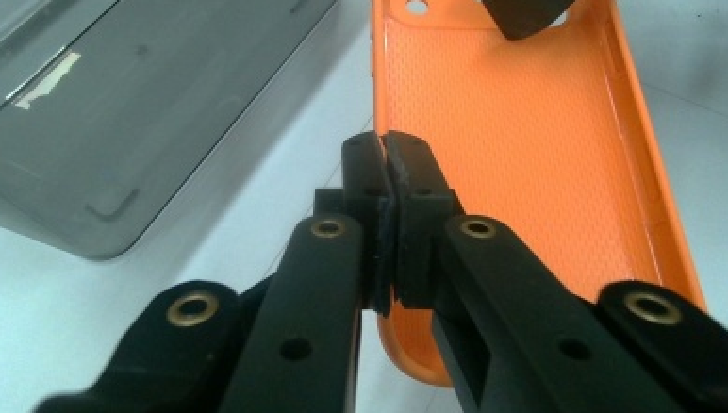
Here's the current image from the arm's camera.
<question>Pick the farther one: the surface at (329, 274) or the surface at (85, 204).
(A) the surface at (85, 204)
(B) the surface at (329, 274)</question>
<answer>A</answer>
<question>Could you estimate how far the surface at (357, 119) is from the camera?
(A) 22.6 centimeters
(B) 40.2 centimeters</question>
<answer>A</answer>
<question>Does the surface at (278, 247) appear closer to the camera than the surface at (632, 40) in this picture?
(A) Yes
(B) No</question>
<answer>A</answer>
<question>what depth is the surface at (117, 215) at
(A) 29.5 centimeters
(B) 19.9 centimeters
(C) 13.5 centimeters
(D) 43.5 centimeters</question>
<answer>B</answer>
